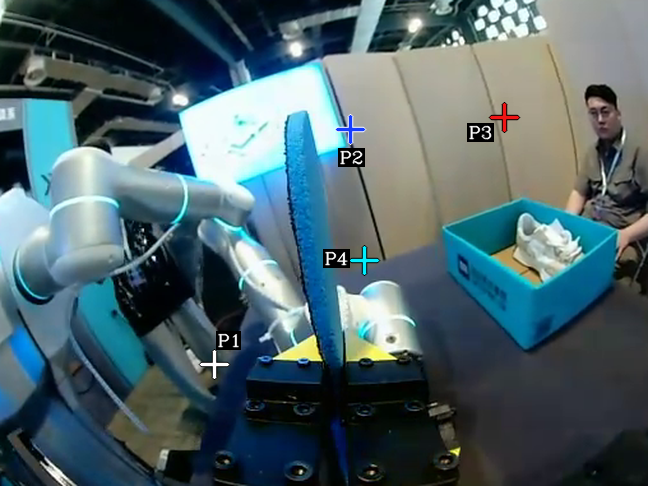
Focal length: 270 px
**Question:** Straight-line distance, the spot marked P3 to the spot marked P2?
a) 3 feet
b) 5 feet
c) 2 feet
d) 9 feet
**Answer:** b)

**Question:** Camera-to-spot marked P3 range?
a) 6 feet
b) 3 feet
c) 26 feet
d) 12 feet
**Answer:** a)

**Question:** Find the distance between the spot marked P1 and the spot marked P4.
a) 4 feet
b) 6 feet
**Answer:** a)

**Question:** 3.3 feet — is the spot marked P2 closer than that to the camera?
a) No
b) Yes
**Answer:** a)

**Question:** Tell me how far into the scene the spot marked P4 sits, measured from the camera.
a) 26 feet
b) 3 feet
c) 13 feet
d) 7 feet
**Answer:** d)

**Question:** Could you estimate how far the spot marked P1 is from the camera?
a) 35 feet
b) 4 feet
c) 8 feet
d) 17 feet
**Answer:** b)

